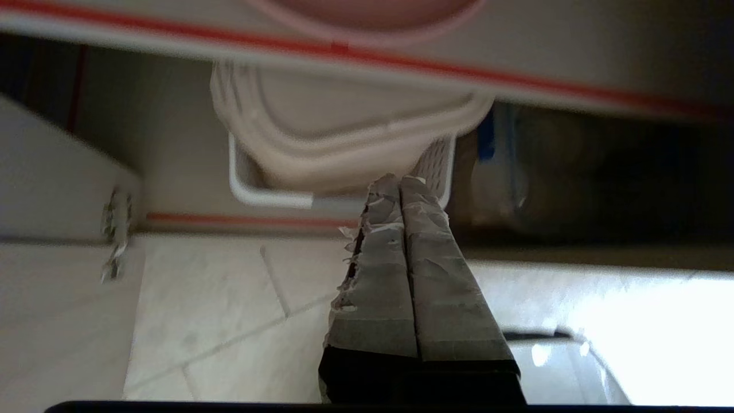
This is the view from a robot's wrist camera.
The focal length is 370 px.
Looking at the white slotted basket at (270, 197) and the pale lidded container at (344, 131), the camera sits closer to the pale lidded container.
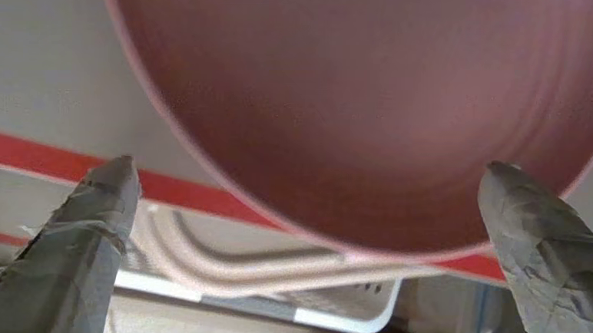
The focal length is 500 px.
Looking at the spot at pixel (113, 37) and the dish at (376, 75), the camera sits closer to the spot at pixel (113, 37).
